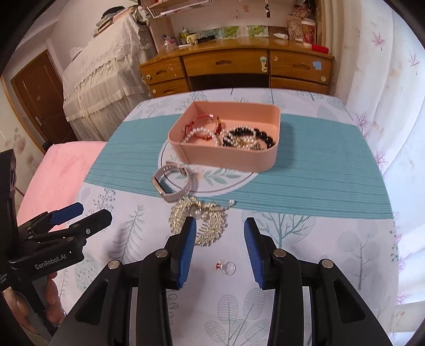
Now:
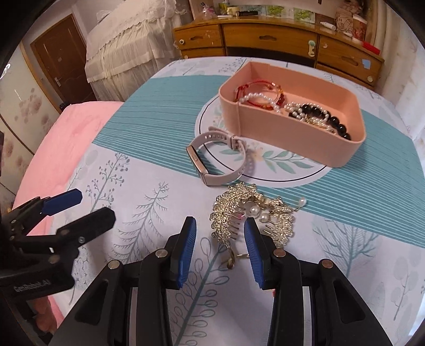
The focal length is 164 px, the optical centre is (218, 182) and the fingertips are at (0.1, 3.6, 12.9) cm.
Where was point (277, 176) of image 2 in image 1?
[214, 187]
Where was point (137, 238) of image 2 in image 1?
[126, 245]
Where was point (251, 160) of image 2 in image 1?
[196, 180]
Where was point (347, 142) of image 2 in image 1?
[263, 153]
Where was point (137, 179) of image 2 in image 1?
[122, 205]
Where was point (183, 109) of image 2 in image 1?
[149, 148]
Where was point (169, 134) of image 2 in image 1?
[140, 170]
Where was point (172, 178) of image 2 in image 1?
[146, 200]
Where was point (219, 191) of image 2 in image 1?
[174, 204]
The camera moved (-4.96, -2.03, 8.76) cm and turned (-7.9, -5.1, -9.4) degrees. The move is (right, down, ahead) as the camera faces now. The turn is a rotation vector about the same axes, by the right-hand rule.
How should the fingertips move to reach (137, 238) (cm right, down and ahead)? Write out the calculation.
In image 1: (126, 245)
Lens distortion: too large to triangulate
Estimated depth ≈ 14.1 cm
Right of the camera ≈ -7.9 cm
Down from the camera ≈ 5.5 cm
Offset = (right, down, depth) − fingertips = (-7.9, 5.5, 14.1) − (0.1, 3.6, 12.9) = (-8.0, 1.9, 1.2) cm
Would the fingertips close on that exact spot? no
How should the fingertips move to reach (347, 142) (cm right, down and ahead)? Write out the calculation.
In image 1: (263, 153)
Lens distortion: too large to triangulate
Estimated depth ≈ 13.4 cm
Right of the camera ≈ 14.0 cm
Down from the camera ≈ -4.3 cm
Offset = (right, down, depth) − fingertips = (14.0, -4.3, 13.4) − (0.1, 3.6, 12.9) = (13.9, -7.9, 0.5) cm
Would the fingertips close on that exact spot? no
